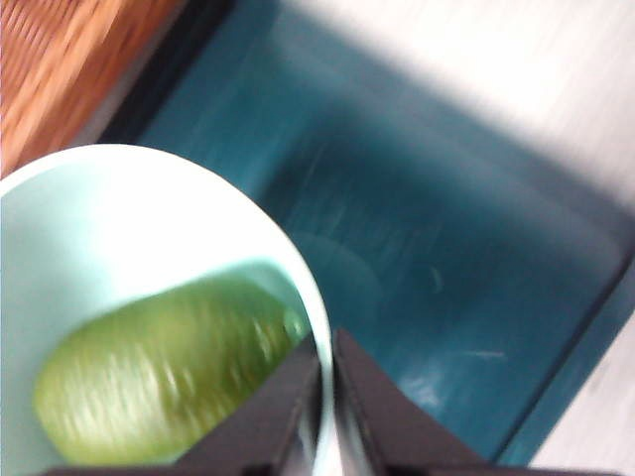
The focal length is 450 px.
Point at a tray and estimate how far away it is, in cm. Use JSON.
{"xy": [446, 279], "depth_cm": 21.4}
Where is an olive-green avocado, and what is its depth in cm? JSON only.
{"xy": [170, 372], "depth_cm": 11.5}
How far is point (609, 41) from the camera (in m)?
0.214
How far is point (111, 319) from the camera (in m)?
0.128
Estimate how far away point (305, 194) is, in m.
0.229
